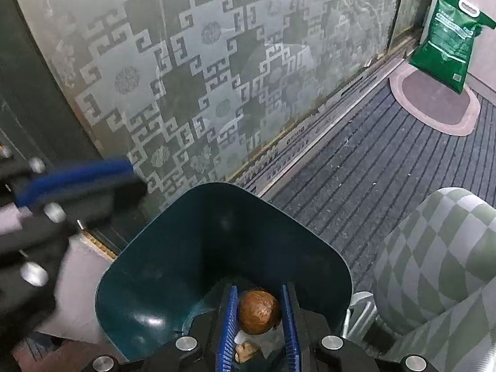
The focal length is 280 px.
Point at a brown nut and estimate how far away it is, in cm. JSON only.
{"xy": [258, 312], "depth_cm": 11.2}
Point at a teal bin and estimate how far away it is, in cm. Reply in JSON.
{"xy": [169, 257], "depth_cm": 35.7}
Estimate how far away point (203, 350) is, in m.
0.079
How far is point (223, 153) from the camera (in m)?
0.427
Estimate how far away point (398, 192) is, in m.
0.637
